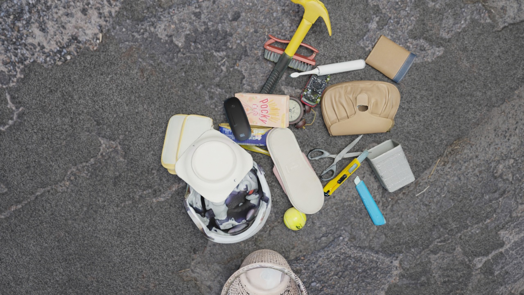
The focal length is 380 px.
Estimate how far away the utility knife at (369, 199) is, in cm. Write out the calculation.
Opposite edges: (357, 176), (381, 225)
Real span across the view ≈ 16.0 cm
Apparent span = √((381 − 357)² + (225 − 176)²) = 55 px
Distance from the camera = focal length × real span ÷ apparent span = 380 × 16.0 ÷ 55 = 110.5 cm
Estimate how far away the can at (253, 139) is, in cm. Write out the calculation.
Opposite edges: (218, 125), (270, 129)
Real span across the view ≈ 14.6 cm
Apparent span = √((270 − 218)² + (129 − 125)²) = 52 px
Distance from the camera = focal length × real span ÷ apparent span = 380 × 14.6 ÷ 52 = 106.7 cm
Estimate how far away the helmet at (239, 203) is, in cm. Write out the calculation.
Opposite edges: (188, 215), (269, 188)
Real span across the view ≈ 23.3 cm
Apparent span = √((269 − 188)² + (215 − 188)²) = 85 px
Distance from the camera = focal length × real span ÷ apparent span = 380 × 23.3 ÷ 85 = 104.2 cm
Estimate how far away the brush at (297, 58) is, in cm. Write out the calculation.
Opposite edges: (263, 45), (315, 61)
Real span across the view ≈ 14.6 cm
Apparent span = √((315 − 263)² + (61 − 45)²) = 54 px
Distance from the camera = focal length × real span ÷ apparent span = 380 × 14.6 ÷ 54 = 102.7 cm
